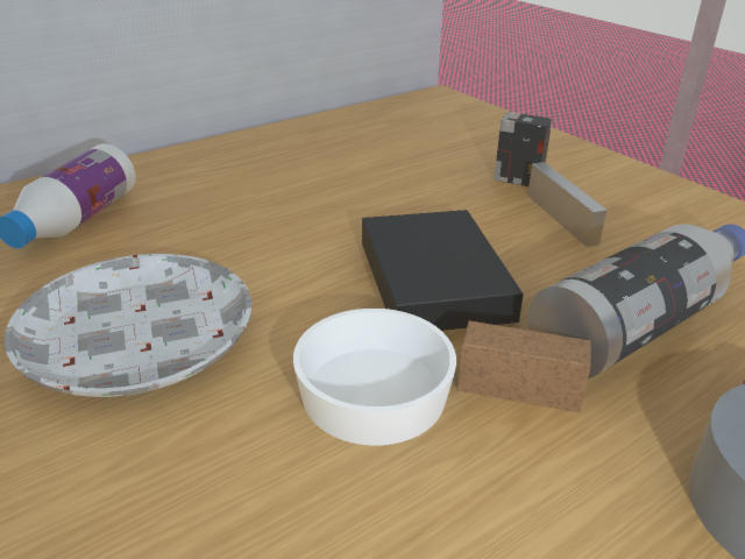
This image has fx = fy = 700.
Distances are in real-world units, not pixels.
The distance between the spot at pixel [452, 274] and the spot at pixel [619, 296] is 133 mm.
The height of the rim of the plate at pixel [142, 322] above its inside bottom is 16 mm.
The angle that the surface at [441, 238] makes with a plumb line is 90 deg.
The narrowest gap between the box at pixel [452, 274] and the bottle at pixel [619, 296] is 23 mm.
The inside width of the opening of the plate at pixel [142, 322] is 162 mm.
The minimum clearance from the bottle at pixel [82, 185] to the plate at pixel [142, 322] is 73 mm.
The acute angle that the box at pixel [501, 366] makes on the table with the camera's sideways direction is 15 deg.
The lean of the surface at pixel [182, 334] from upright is 90 deg.
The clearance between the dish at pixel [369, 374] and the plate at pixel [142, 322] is 48 mm.
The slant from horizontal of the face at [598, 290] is 13 deg.
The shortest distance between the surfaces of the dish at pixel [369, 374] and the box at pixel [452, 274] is 13 mm.
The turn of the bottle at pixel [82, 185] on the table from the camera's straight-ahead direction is 18 deg.
